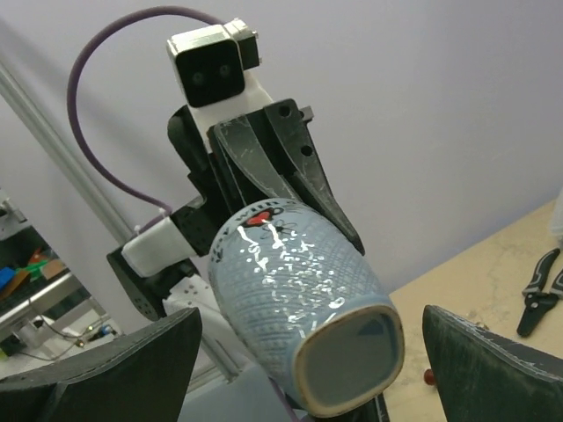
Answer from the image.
**What is the separation between the fingertips and the pale blue mug at pixel (306, 307), in cm? No need to be exact.**
2

